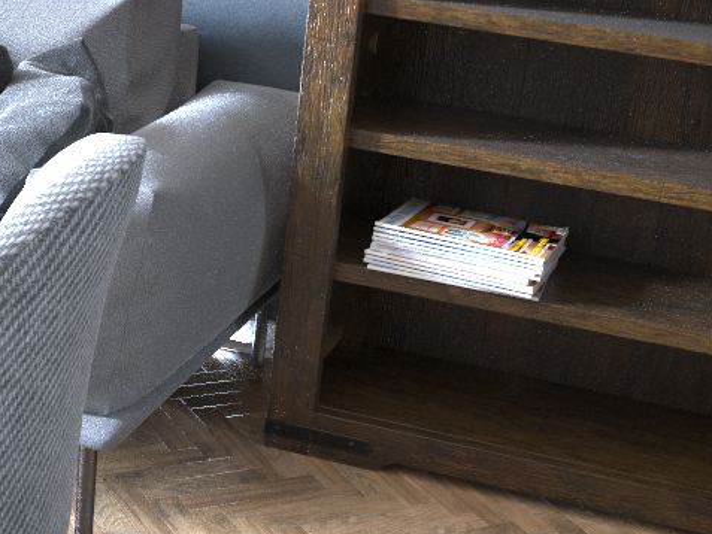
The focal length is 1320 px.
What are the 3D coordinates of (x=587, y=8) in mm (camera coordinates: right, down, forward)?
(414, -463, 2369)

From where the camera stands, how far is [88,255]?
1.12 metres

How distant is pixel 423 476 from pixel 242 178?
64 cm

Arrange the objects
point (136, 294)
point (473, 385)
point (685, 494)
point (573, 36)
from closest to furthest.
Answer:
point (136, 294) < point (573, 36) < point (685, 494) < point (473, 385)

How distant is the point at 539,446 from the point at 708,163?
587 mm

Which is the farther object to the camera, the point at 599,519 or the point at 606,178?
the point at 599,519

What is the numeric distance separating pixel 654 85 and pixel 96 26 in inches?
40.6

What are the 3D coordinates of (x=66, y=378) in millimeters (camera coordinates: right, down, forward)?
(-258, 99, 1180)

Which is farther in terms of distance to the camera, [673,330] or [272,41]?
[272,41]

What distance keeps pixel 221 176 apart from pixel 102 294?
951 mm

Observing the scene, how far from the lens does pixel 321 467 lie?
240 cm

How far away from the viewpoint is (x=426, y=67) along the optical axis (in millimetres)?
2568

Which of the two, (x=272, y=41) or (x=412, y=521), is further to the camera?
(x=272, y=41)

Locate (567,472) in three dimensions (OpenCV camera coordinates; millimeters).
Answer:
(370, 358, 2310)

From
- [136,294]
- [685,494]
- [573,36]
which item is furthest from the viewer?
[685,494]

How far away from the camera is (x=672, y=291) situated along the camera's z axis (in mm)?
2415

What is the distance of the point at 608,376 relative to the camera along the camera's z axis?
104 inches

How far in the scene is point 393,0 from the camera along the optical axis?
220 centimetres

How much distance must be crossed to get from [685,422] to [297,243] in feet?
2.79

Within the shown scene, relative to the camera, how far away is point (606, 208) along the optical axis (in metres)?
2.55

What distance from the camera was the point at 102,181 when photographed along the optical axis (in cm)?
111

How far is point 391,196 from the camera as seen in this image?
266 cm

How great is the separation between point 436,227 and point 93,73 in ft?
2.21
